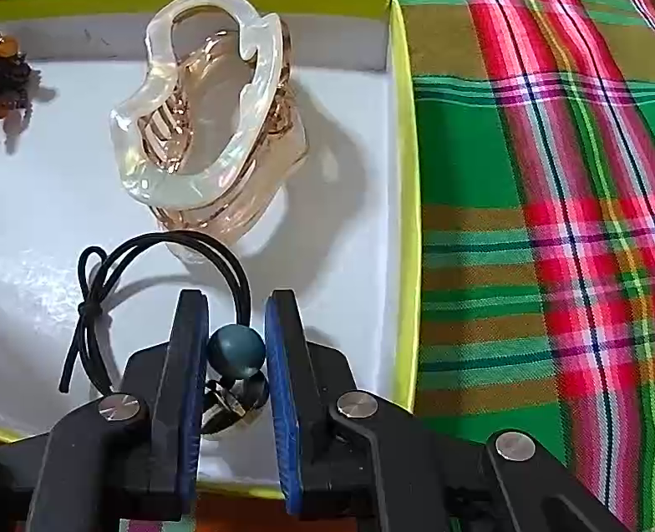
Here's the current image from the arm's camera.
What's the distance from my viewpoint to the surface at <331, 493>?
Approximately 69 millimetres
please estimate depth for the surface at <417, 211>
Approximately 117 millimetres
what depth is the surface at <365, 214> at
Approximately 154 millimetres
Range to the surface at <639, 183>?
Approximately 162 millimetres
Compared with the surface at <158, 286>, is the surface at <454, 12> farther from the camera?
Yep
Give me the range from the camera to the surface at <82, 159>.
Approximately 157 millimetres
